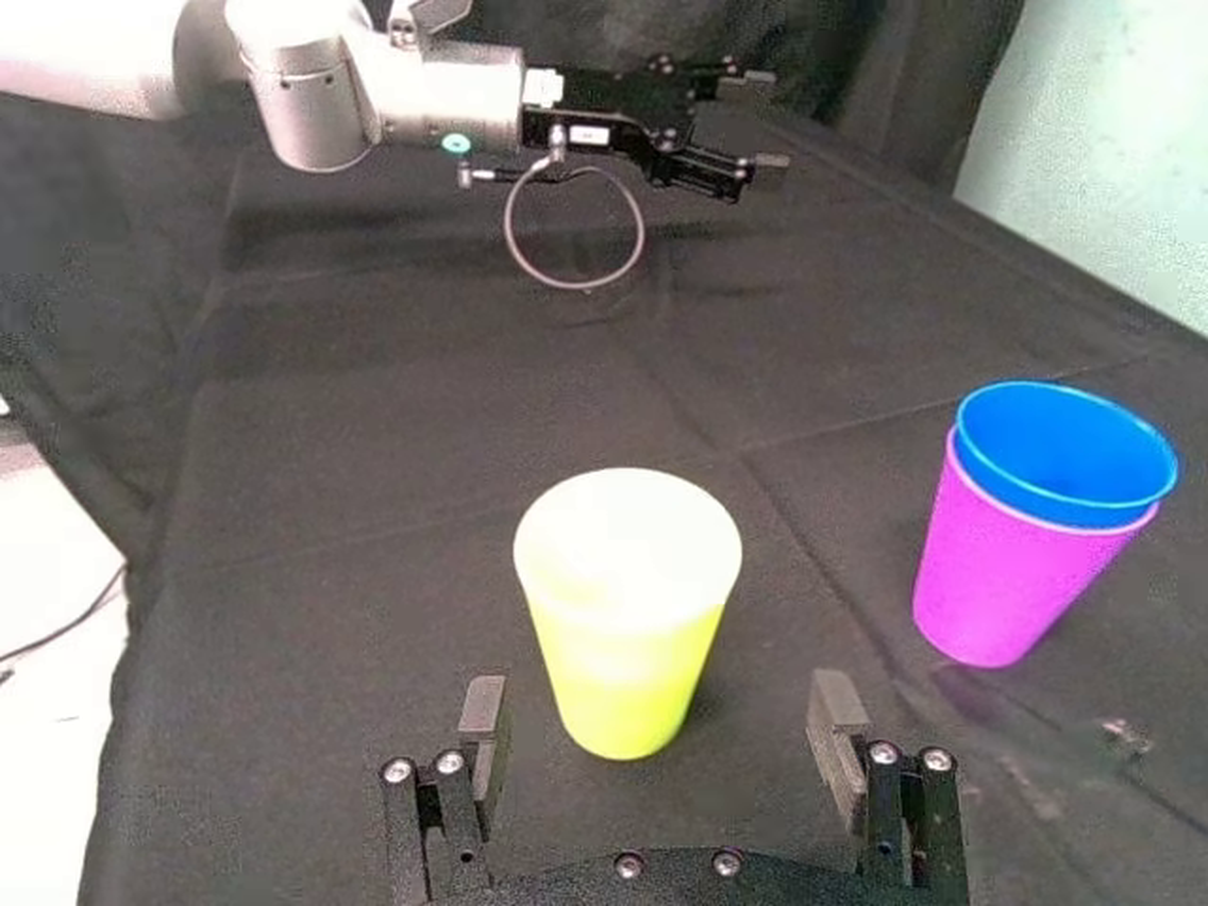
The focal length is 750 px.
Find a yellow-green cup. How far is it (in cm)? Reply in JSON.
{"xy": [627, 555], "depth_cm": 24.0}
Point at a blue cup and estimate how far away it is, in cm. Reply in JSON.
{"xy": [1054, 452], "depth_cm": 26.5}
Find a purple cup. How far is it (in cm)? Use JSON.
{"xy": [1001, 570], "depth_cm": 23.7}
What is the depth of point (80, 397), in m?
0.96
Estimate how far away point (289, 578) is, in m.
0.30
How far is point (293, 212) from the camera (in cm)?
59.3
